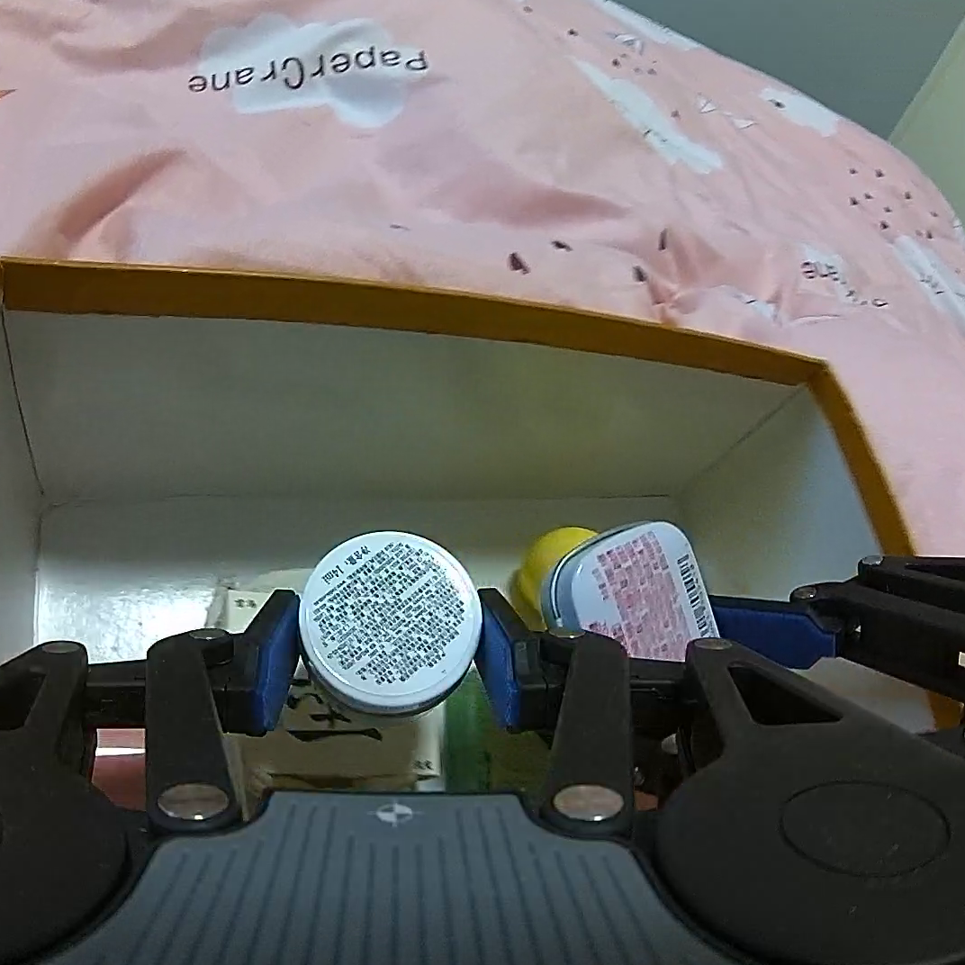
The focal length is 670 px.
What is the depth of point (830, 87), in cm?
173.0
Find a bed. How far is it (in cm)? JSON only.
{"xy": [301, 143], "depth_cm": 39.7}
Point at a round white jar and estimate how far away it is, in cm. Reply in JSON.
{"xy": [391, 625], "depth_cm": 13.1}
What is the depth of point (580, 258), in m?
0.338
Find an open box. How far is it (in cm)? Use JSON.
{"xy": [391, 301], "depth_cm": 17.0}
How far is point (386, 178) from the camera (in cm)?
41.3
